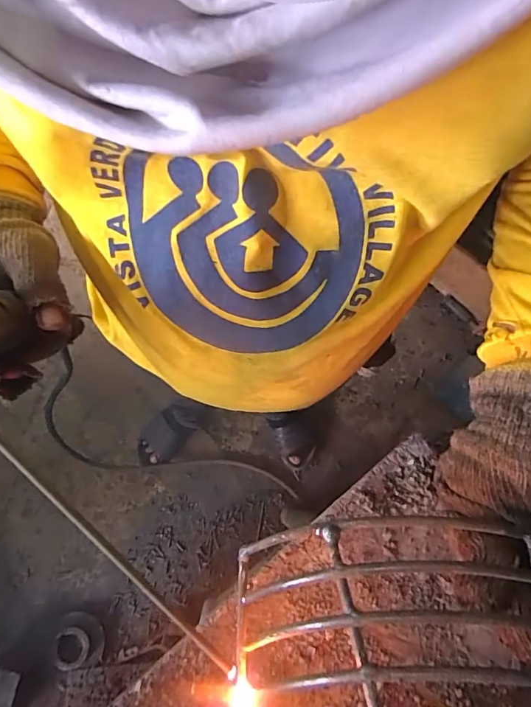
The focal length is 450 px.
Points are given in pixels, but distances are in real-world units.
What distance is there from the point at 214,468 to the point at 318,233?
1038 millimetres

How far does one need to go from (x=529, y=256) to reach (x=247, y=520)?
1.027 m

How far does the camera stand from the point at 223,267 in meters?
0.251

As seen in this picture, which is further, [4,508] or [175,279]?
[4,508]

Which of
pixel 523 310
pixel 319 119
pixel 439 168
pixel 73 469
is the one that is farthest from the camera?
pixel 73 469

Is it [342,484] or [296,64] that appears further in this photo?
[342,484]

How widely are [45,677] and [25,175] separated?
114.9 cm

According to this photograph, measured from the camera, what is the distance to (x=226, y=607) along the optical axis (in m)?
0.306

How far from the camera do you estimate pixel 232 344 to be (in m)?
0.284

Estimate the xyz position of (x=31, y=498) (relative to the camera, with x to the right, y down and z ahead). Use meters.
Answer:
(-0.606, 0.376, 1.134)

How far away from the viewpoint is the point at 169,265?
0.260m

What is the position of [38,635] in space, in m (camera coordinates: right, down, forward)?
(-0.544, 0.677, 1.046)

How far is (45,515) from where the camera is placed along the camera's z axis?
1115 mm

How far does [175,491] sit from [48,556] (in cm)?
34.6

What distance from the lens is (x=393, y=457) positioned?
344 mm

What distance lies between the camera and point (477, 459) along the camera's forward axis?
0.243m

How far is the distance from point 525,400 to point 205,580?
3.402 feet

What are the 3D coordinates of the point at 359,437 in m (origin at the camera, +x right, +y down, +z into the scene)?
(0.263, 0.237, 1.253)

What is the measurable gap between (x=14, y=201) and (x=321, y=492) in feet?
3.470

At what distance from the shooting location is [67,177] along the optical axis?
23.8 cm

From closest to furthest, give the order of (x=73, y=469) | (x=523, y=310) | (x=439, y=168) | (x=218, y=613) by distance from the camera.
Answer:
(x=439, y=168), (x=523, y=310), (x=218, y=613), (x=73, y=469)

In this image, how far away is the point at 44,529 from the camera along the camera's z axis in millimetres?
1135
